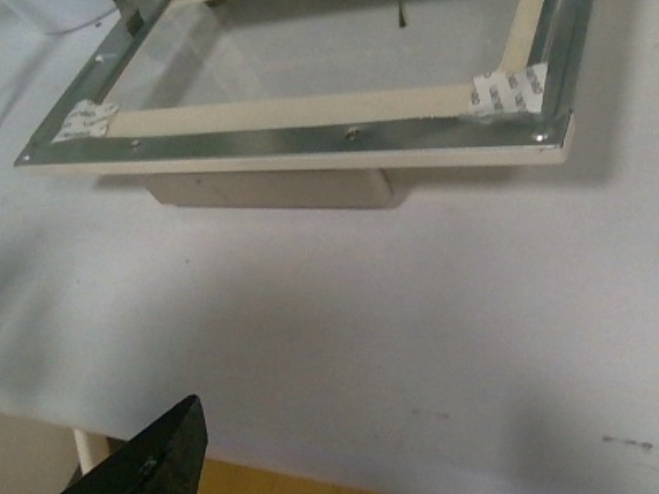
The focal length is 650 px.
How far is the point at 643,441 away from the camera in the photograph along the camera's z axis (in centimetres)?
18.3

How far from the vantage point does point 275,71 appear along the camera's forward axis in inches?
14.59

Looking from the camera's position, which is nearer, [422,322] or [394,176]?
[422,322]

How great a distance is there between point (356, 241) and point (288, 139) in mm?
51

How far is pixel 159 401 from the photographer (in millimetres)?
279

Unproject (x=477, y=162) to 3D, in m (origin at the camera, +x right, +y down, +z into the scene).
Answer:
(0.052, -0.030, 0.222)

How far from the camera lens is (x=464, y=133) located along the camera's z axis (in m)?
0.225

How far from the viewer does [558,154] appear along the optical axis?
206 mm

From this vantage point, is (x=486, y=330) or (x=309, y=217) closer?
(x=486, y=330)

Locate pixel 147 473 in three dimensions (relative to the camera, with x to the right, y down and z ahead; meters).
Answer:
(-0.023, 0.029, 0.083)

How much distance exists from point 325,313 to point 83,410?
0.121 m

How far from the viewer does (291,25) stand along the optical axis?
1.285 feet

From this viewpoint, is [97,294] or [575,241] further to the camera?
[97,294]

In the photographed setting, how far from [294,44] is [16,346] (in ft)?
0.720

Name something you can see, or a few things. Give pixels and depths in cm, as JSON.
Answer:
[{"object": "long bar handle", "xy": [273, 188], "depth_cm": 29.6}]

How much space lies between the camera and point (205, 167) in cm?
28.5

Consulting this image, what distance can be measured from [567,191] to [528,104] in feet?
0.148

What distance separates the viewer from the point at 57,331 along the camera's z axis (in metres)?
0.332
